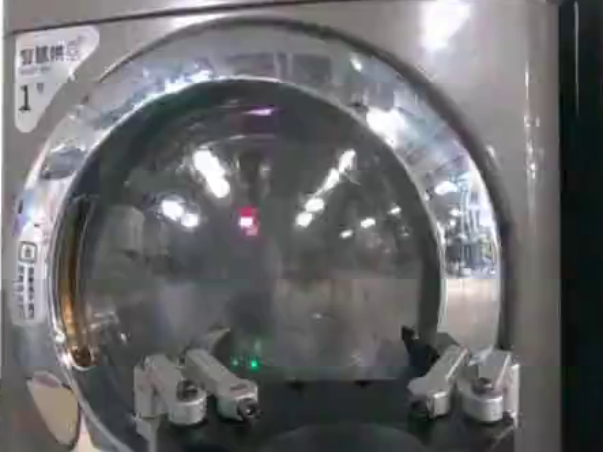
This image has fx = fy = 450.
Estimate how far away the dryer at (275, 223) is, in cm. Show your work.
Physical size ~ 67.7 cm
Endpoints: (3, 223), (557, 225)
Size in pixels = sqrt((557 - 3)**2 + (225 - 223)**2) = 554 px
Distance from the camera = focal length * physical size / size in pixels = 450 * 67.7 / 554 = 55.0 cm
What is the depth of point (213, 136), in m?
0.571
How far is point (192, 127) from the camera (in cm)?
56.9
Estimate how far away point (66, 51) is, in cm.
56.0
